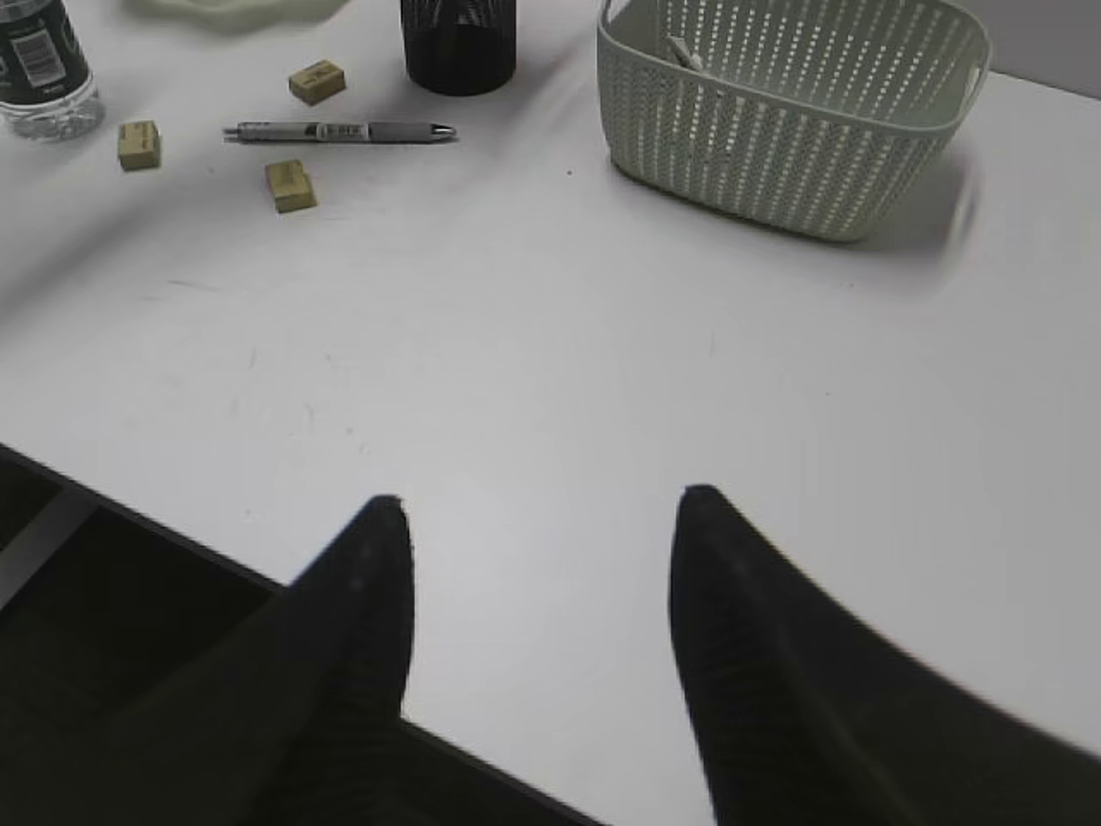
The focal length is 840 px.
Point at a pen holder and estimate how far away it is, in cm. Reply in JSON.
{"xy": [460, 42], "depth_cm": 55.1}
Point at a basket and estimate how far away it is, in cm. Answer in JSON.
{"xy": [816, 69], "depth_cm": 55.9}
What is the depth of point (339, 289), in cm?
46.2
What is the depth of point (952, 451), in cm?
40.8
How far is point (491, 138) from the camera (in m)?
0.551
